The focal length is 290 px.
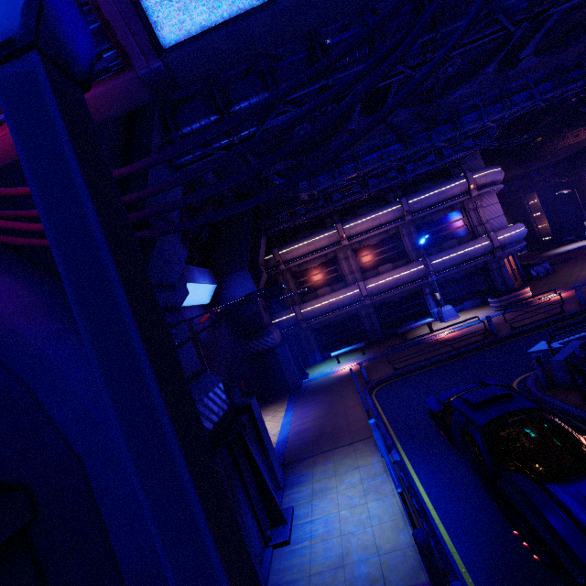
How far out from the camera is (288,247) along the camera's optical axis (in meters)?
22.0

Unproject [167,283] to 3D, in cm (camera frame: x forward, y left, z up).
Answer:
(771, 331, 25)

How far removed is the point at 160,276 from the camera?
287 inches

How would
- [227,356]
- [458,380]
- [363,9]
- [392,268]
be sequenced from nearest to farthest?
[363,9]
[458,380]
[227,356]
[392,268]

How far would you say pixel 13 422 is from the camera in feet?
14.8

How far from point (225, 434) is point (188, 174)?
242 inches

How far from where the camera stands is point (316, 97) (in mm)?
7090

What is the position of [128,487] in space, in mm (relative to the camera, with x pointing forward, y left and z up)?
(4000, 2244, -2656)

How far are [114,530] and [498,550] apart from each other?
247 inches

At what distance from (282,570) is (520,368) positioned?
10463 mm

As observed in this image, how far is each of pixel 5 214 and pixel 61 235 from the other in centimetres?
452

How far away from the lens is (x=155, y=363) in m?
0.95

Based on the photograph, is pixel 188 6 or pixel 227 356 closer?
pixel 188 6

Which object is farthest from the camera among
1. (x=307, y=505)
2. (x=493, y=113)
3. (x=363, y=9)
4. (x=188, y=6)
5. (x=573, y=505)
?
(x=493, y=113)

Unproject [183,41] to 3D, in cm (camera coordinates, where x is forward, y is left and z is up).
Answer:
(332, 124, 284)

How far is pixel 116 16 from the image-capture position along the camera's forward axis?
3107mm

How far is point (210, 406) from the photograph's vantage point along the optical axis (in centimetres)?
764

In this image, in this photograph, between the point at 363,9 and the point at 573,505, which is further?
the point at 363,9

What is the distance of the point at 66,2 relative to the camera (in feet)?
3.44

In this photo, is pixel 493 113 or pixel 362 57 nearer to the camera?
pixel 362 57

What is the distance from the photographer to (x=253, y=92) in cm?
689

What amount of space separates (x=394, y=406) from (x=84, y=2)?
13109 mm

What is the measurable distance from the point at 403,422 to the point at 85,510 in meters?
9.26
